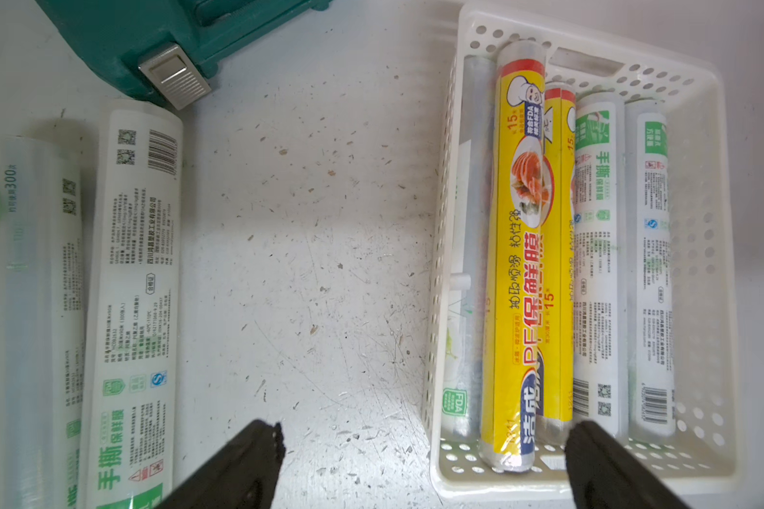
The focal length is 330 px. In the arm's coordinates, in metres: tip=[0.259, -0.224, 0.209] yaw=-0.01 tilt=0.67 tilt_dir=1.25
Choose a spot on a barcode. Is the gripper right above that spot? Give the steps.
Barcode: at (161, 152)
Where the gripper would land: (372, 352)
Gap right in the picture ≈ -0.157 m
Gap up in the picture ≈ 0.140 m
Picture right, in the arm's axes = (cos(yaw), sin(yaw)) = (cos(-0.01), sin(-0.01)) = (1.000, -0.010)
Picture up, in the arm's axes = (-sin(yaw), cos(yaw)) = (0.010, 1.000)
Move = gap right × picture right + gap up × picture up = -0.157 × (1.000, -0.010) + 0.140 × (0.010, 1.000) = (-0.156, 0.142) m
Target = tip + move = (0.259, -0.224) + (-0.156, 0.142) = (0.103, -0.082) m
Distance to move = √((-0.156)² + 0.142²) = 0.211 m
Lined up (within 0.02 m)? 0.211 ≥ 0.02, so no
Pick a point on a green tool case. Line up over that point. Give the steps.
Green tool case: at (122, 10)
Where the gripper would land: (372, 352)
Gap right in the picture ≈ -0.182 m
Gap up in the picture ≈ 0.229 m
Picture right, in the arm's axes = (cos(yaw), sin(yaw)) = (cos(-0.01), sin(-0.01)) = (1.000, -0.010)
Picture up, in the arm's axes = (-sin(yaw), cos(yaw)) = (0.010, 1.000)
Move = gap right × picture right + gap up × picture up = -0.182 × (1.000, -0.010) + 0.229 × (0.010, 1.000) = (-0.180, 0.231) m
Target = tip + move = (0.259, -0.224) + (-0.180, 0.231) = (0.079, 0.007) m
Distance to move = √((-0.180)² + 0.231²) = 0.293 m
Lined up before the move (within 0.02 m)? 0.293 ≥ 0.02, so no
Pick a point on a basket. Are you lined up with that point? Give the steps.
Basket: at (695, 463)
Where the gripper would land: (372, 352)
Gap right in the picture ≈ 0.255 m
Gap up in the picture ≈ -0.081 m
Picture right, in the arm's axes = (cos(yaw), sin(yaw)) = (cos(-0.01), sin(-0.01)) = (1.000, -0.010)
Picture up, in the arm's axes = (-sin(yaw), cos(yaw)) = (0.010, 1.000)
Move = gap right × picture right + gap up × picture up = 0.255 × (1.000, -0.010) + (-0.081) × (0.010, 1.000) = (0.254, -0.084) m
Target = tip + move = (0.259, -0.224) + (0.254, -0.084) = (0.513, -0.308) m
Distance to move = √(0.254² + (-0.084)²) = 0.268 m
Lined up (within 0.02 m)? 0.268 ≥ 0.02, so no
